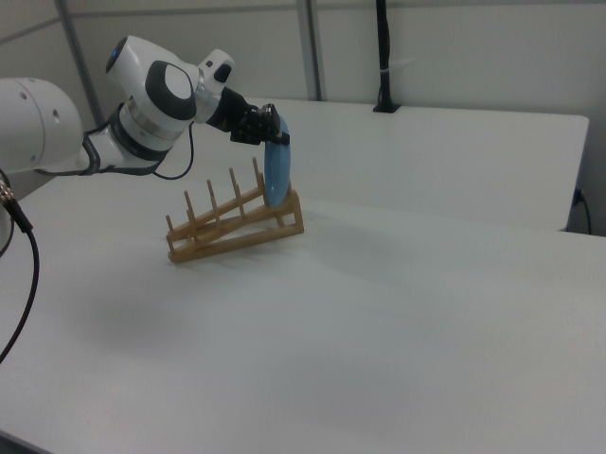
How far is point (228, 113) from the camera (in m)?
1.016
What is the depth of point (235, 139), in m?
1.122
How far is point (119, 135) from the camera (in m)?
0.903
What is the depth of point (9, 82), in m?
0.660
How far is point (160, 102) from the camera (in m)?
0.862
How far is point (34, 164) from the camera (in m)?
0.687
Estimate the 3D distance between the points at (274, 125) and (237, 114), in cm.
7.7
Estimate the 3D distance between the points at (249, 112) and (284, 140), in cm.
10.9
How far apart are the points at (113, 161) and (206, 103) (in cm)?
19.2
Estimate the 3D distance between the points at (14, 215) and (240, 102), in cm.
51.0
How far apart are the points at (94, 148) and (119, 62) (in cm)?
14.4
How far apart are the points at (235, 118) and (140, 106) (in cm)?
20.1
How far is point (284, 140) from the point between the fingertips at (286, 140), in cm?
1.8
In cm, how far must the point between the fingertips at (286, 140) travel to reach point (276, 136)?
3.4
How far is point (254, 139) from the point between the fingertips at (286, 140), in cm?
6.5
